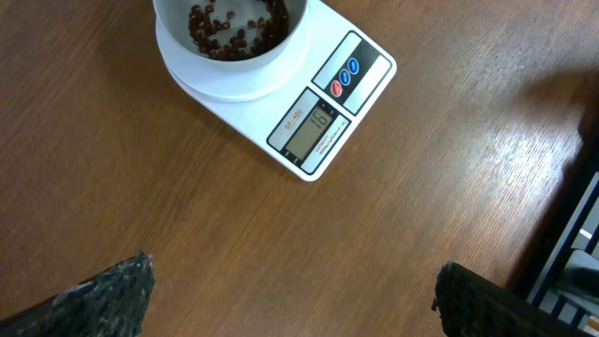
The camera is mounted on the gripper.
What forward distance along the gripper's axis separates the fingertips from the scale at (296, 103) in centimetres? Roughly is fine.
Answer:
About 22 cm.
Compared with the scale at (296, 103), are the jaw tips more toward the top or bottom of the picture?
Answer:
Bottom.
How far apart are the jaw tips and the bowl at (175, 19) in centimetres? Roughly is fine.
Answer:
About 25 cm.
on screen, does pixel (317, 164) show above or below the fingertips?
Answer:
Above.
